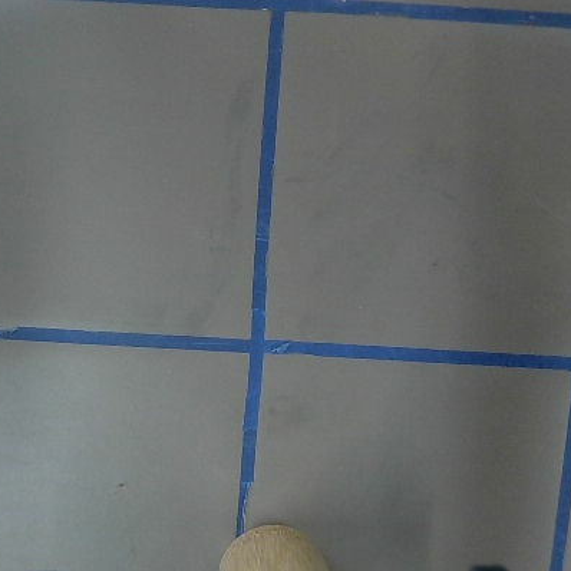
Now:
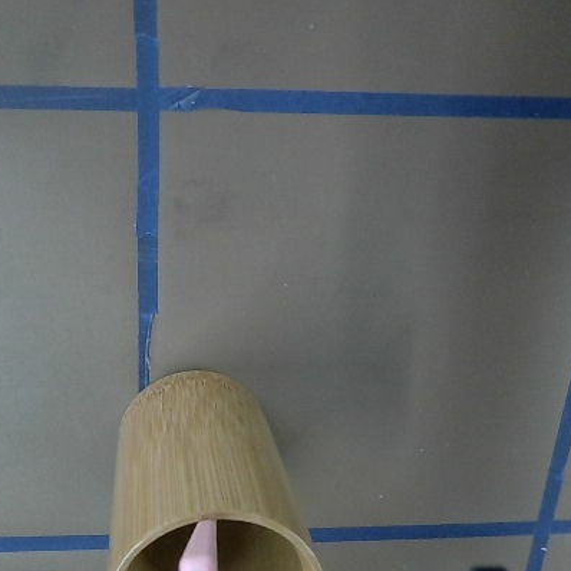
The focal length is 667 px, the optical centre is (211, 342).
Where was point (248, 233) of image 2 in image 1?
[317, 431]
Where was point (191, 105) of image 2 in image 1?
[283, 350]
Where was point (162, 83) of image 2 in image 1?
[266, 337]
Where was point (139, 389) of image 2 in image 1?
[236, 536]
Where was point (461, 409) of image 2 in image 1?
[470, 568]
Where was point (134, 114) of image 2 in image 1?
[247, 354]
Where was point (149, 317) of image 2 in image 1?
[247, 485]
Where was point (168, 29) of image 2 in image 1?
[272, 307]
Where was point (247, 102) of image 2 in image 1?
[319, 350]
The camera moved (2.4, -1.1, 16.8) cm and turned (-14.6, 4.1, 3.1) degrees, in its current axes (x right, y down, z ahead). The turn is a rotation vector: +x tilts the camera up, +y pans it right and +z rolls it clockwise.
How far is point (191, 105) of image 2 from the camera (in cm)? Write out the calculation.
In image 1: (283, 350)
Lens distortion: small
Without the rotation = (283, 350) rotated by (14.6, -4.1, -3.1) degrees = (232, 174)
Disparity in y = 174 − 105 = 69 px
Pixels from centre = 174 − 342 = -168 px
Depth = (focal length × move down − pixels from centre × move ahead) ÷ disparity = (667 × (-1.1) − (-168) × 16.8) ÷ 69 = (-733.7 − (-2822.4)) ÷ 69 = 2088.7 ÷ 69 = 30.3 cm
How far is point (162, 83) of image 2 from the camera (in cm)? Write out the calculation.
In image 1: (266, 337)
Lens distortion: small
Without the rotation = (266, 337) rotated by (14.6, -4.1, -3.1) degrees = (214, 161)
Disparity in y = 161 − 83 = 78 px
Pixels from centre = 161 − 342 = -181 px
Depth = (focal length × move down − pixels from centre × move ahead) ÷ disparity = (667 × (-1.1) − (-181) × 16.8) ÷ 78 = (-733.7 − (-3040.8)) ÷ 78 = 2307.1 ÷ 78 = 29.6 cm
